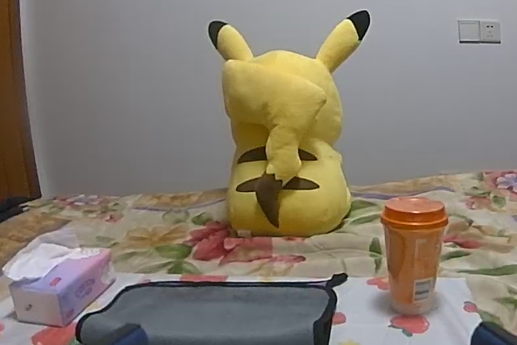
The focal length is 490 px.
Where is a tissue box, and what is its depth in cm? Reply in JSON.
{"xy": [51, 299], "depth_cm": 56.5}
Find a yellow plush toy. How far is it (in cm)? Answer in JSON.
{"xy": [282, 99], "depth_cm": 85.0}
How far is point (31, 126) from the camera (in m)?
1.988
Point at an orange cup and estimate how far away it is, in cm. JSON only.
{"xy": [414, 221], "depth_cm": 55.4}
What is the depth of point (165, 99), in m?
1.920
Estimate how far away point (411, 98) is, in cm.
184.5
